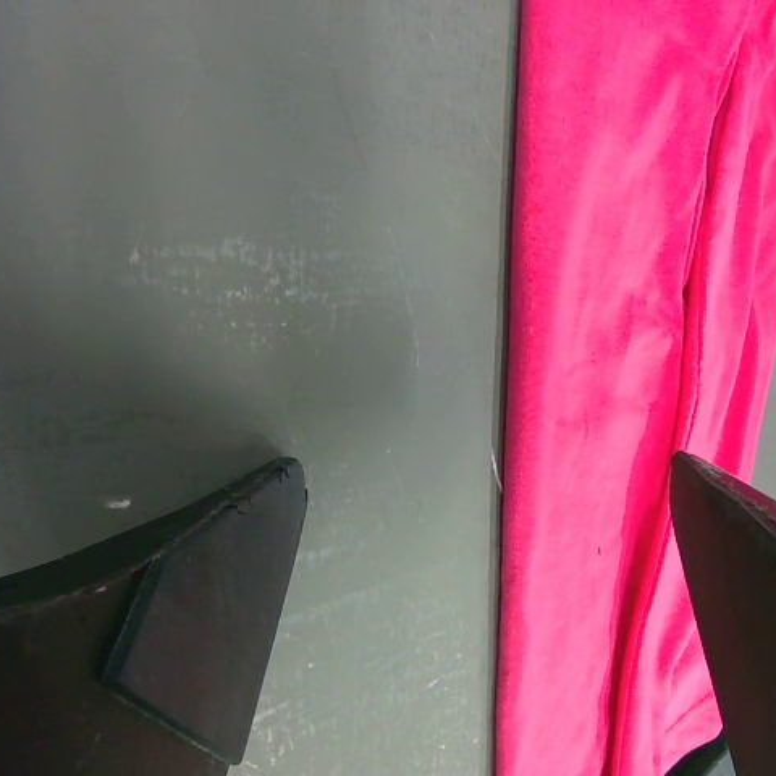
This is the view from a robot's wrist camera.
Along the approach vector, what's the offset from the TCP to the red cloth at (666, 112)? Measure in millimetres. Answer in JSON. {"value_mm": 137}
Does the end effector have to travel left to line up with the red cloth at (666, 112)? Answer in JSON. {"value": false}
